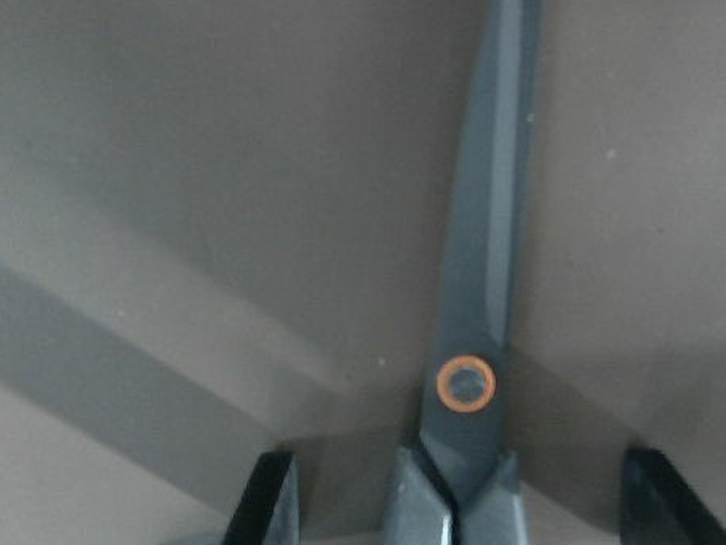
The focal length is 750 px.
- From this vantage point, how far off is point (325, 392) in centimetres? Just the number.
= 14.3
- Measure the straight-line distance from point (163, 227) to the scissors at (498, 237). Use centimetres. Just the number.
= 6.1
- camera to the scissors at (498, 237) distance pls
Use centimetres. Just the number.
= 13.1
- Find the distance between point (213, 505) and the camera. Use centimetres. Just the number.
= 14.9
- How far from the camera would you say point (163, 227) is in centimetres? Just the number.
= 14.0
- What's the distance to point (51, 170) from the camera position in centimetres? Just the number.
= 14.0
- Point (595, 45) — depth in centimetres? Just the number.
= 12.8
- Depth to point (693, 173), please. Use centimetres. Just the number.
= 13.0
